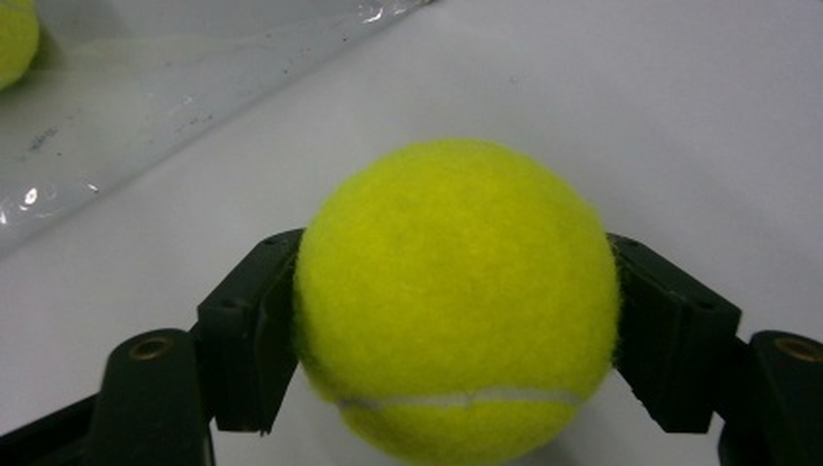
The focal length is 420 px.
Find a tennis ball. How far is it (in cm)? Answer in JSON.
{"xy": [455, 274], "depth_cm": 6.8}
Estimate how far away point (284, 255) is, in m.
0.085
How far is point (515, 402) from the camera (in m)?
0.068
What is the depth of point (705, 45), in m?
0.155
